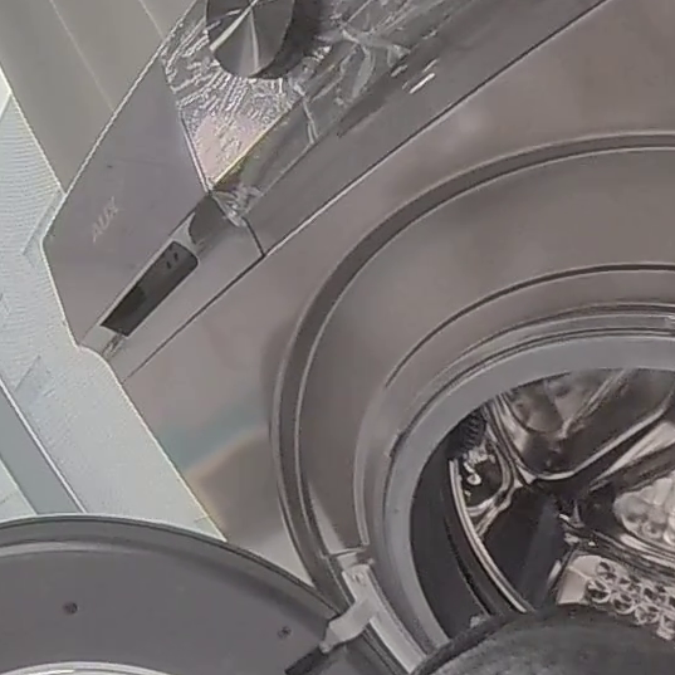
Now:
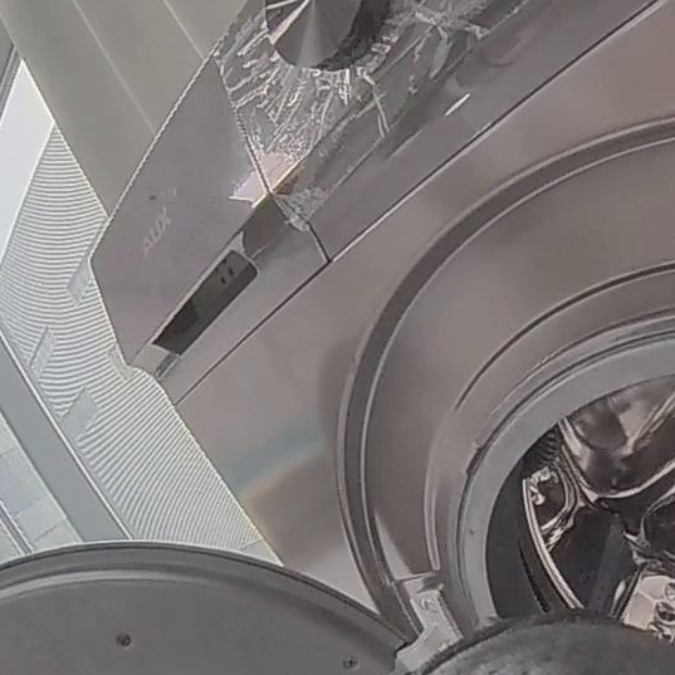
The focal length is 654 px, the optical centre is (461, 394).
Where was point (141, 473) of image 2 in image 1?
[90, 444]
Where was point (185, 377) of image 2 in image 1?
[131, 358]
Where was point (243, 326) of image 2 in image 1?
[186, 312]
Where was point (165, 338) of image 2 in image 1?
[112, 320]
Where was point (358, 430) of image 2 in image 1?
[293, 413]
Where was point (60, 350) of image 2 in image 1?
[15, 319]
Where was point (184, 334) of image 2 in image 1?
[130, 317]
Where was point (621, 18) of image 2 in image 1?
[529, 45]
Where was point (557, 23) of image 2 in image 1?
[471, 46]
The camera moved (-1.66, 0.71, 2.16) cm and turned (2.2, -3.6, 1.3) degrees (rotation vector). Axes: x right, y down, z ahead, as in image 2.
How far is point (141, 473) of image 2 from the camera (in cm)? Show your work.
In image 1: (90, 444)
Lens distortion: too large to triangulate
Depth ~ 208.9 cm
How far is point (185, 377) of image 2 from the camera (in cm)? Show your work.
In image 1: (131, 358)
Lens distortion: too large to triangulate
Depth ~ 39.5 cm
